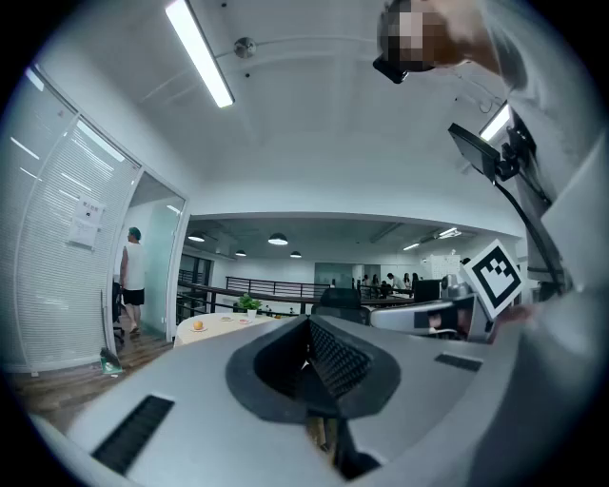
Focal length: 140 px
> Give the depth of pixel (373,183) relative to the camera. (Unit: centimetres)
198.2 centimetres
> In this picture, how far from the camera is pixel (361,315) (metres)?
1.033 metres
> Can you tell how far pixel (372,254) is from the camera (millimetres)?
6819 millimetres
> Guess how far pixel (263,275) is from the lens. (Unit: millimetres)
7279 millimetres
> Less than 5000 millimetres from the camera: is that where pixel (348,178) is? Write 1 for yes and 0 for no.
1
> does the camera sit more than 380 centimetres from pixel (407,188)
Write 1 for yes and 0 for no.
0
